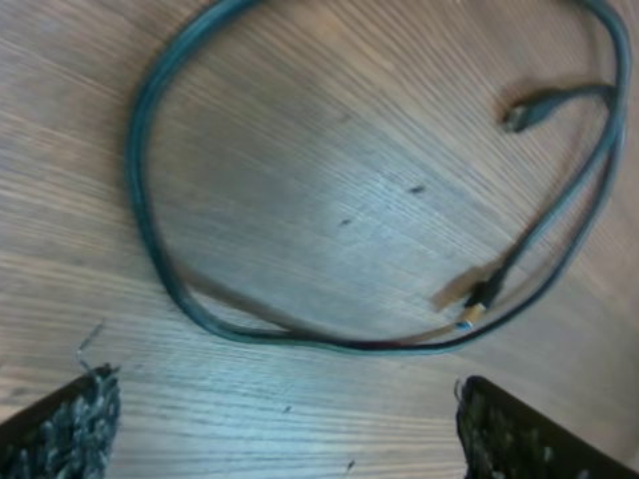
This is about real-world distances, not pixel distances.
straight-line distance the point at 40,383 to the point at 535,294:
277 mm
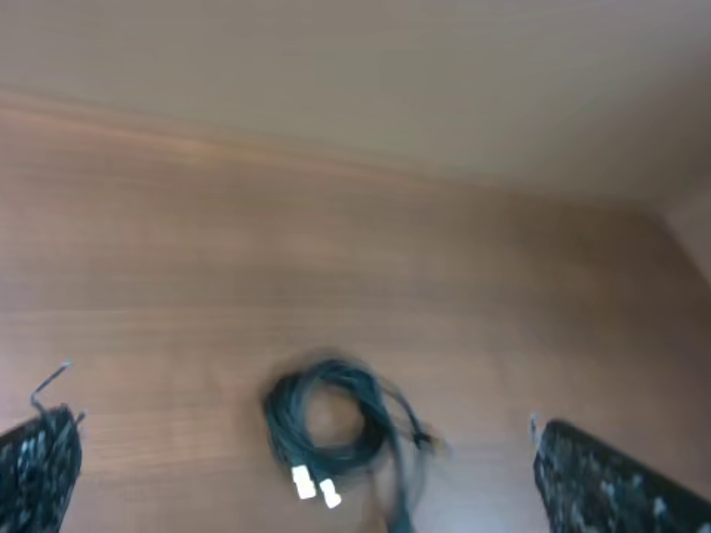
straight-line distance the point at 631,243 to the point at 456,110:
454 mm
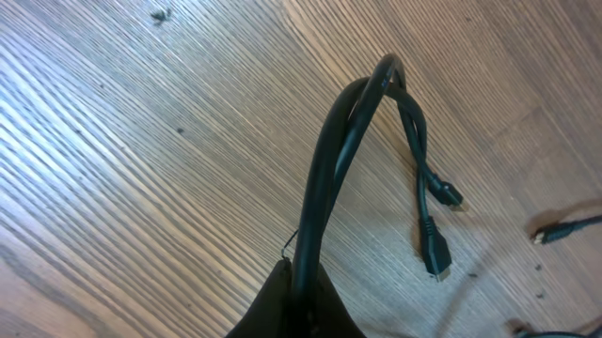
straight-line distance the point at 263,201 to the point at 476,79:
166 mm
